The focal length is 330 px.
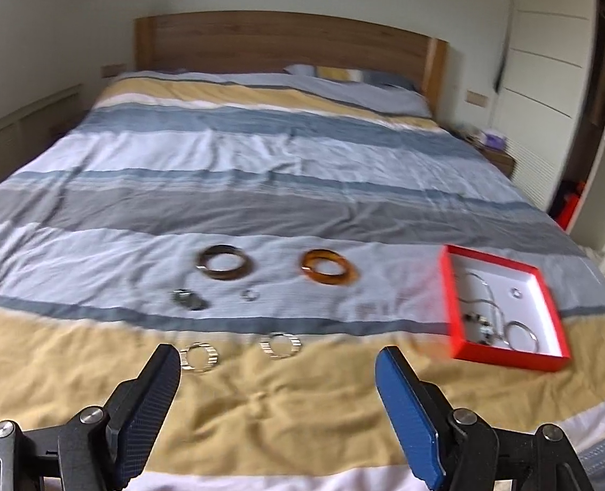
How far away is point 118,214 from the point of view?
0.544 metres

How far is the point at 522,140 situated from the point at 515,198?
1153mm

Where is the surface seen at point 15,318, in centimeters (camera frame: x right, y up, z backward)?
(-39.2, -9.6, -31.5)

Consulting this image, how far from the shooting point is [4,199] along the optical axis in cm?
54.2

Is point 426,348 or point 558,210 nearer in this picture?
point 426,348

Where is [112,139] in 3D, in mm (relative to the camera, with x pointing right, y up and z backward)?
(-605, 355, -896)

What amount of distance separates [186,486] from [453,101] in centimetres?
231.8

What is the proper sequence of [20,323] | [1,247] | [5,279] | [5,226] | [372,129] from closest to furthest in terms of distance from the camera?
[20,323] → [5,279] → [1,247] → [5,226] → [372,129]

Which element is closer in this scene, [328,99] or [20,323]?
[20,323]

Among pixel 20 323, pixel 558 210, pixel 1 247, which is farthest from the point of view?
pixel 558 210

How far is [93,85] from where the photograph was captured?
165.0cm

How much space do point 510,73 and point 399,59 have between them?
0.806m

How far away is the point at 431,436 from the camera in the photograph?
0.223 feet

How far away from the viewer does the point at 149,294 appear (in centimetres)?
40.1

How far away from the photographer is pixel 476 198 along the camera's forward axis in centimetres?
83.0

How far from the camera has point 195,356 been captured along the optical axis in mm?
339

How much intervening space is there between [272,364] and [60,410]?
0.803ft

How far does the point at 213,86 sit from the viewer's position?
1386 millimetres

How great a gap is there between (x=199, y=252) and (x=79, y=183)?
0.423 metres

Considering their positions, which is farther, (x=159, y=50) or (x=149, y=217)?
(x=159, y=50)

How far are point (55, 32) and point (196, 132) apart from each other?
1.374 m

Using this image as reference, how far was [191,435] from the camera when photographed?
258mm

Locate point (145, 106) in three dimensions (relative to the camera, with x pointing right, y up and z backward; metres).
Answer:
(-0.651, 0.601, -1.192)
